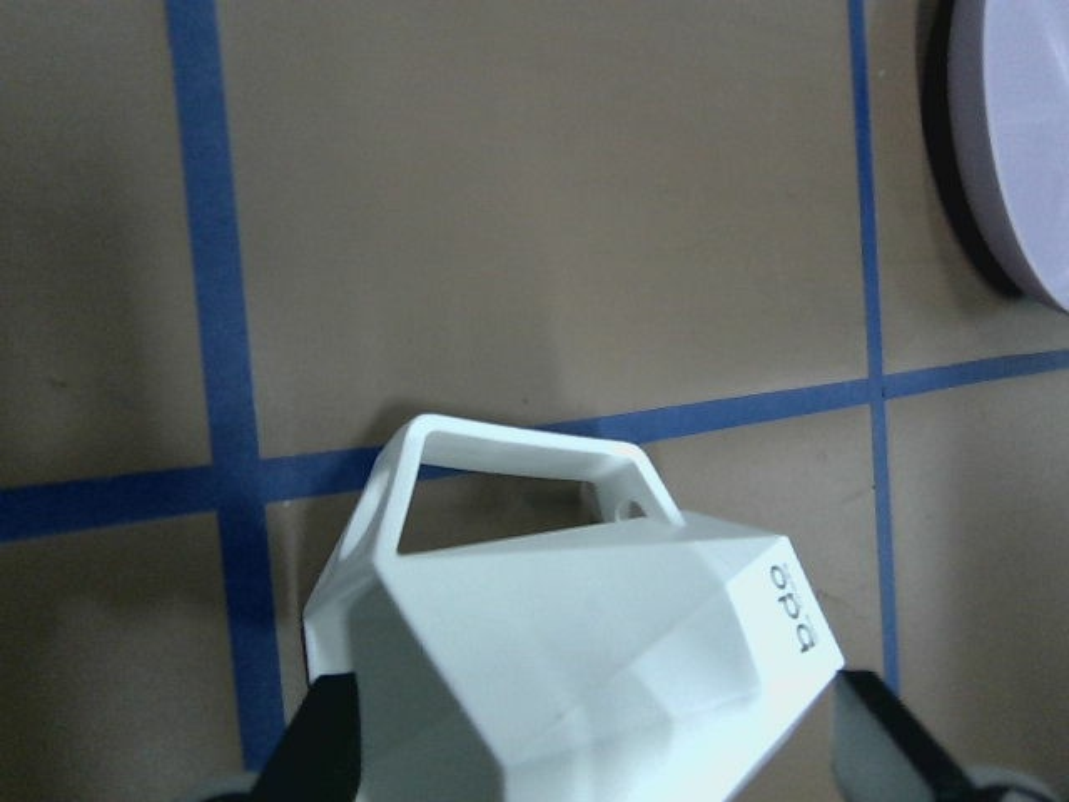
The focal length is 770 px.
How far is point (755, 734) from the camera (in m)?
0.154
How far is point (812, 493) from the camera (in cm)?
27.8
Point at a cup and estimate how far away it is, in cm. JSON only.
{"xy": [567, 652], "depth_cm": 13.8}
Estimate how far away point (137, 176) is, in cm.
15.6
